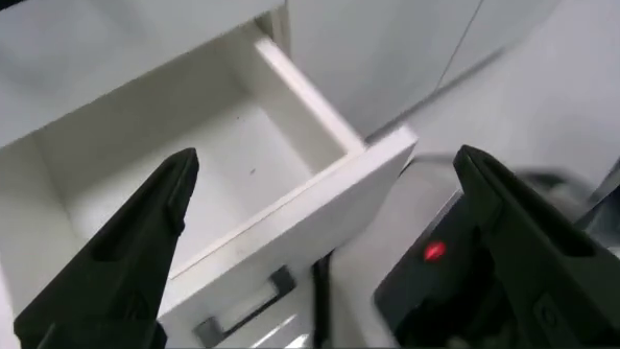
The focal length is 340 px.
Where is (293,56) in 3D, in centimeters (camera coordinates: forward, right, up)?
(38.0, -1.7, 12.9)

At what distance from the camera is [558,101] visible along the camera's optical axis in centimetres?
96.2

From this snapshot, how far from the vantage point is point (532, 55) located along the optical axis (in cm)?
102.8

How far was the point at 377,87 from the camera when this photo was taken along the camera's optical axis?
55.9 centimetres

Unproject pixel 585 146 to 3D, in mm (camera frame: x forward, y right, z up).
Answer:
(900, 714, 72)

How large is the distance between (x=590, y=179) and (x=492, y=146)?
24.1 centimetres

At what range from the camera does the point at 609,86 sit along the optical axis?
0.993 m

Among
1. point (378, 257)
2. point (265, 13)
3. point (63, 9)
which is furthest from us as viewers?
point (378, 257)

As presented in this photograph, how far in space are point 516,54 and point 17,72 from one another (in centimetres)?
117.0

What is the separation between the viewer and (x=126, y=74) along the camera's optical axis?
28.0cm

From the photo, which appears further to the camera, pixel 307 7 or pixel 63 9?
pixel 307 7

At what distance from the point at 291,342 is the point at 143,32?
0.620m

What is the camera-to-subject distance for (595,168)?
0.870m

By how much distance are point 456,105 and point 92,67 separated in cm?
89.5

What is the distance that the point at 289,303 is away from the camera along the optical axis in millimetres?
707

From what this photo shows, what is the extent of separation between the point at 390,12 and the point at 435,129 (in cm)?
53.7

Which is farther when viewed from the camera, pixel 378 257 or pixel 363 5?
pixel 378 257

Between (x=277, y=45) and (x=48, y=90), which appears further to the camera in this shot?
(x=277, y=45)

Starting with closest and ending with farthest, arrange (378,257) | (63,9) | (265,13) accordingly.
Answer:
(63,9)
(265,13)
(378,257)

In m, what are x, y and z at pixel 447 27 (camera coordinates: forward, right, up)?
(0.552, 0.218, 0.232)

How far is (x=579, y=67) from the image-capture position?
1017mm

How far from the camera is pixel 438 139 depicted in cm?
89.6

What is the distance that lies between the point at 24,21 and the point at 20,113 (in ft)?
0.239
